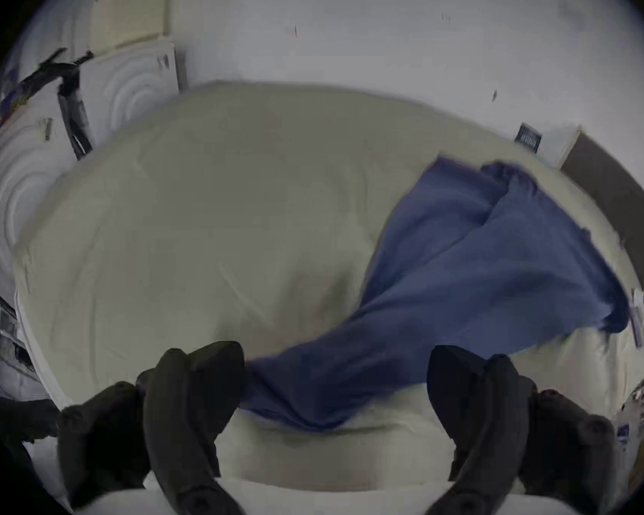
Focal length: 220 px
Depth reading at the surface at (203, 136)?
309 mm.
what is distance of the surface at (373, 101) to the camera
544 mm.
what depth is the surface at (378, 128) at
369 mm.
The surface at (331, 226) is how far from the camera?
195 mm.
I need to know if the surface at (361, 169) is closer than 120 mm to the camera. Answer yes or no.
No.
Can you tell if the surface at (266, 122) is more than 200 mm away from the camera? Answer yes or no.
Yes.
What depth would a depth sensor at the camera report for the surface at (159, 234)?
178 mm.
